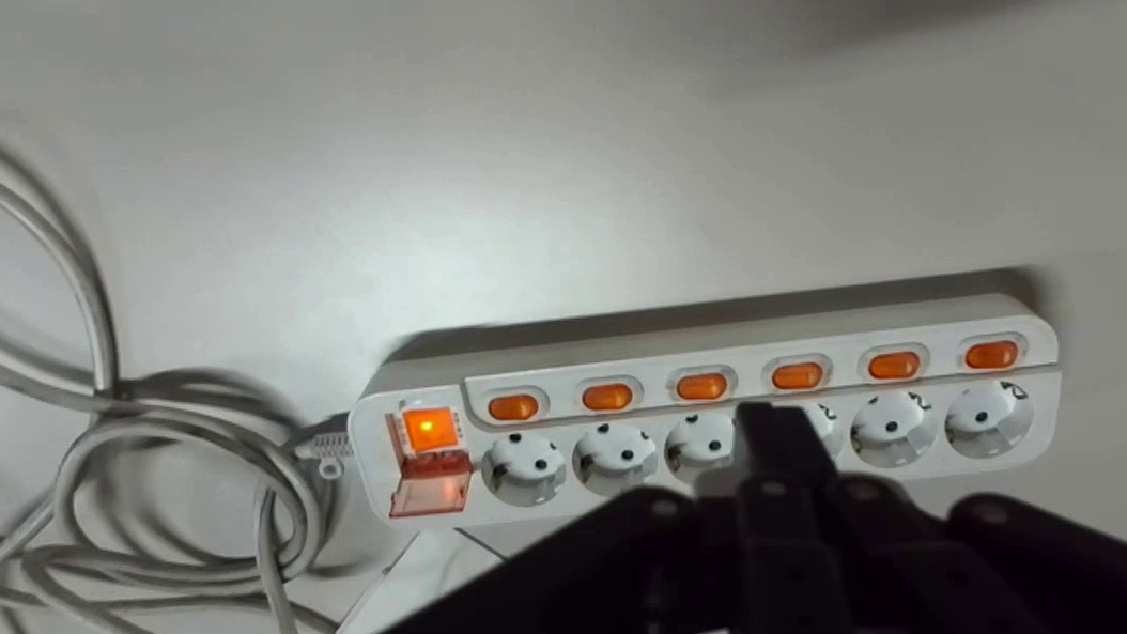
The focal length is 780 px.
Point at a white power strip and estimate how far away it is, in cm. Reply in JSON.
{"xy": [508, 434], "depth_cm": 35.3}
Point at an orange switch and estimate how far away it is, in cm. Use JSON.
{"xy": [988, 354], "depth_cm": 34.0}
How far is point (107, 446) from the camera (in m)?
0.396
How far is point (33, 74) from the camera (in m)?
0.321
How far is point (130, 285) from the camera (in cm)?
36.1
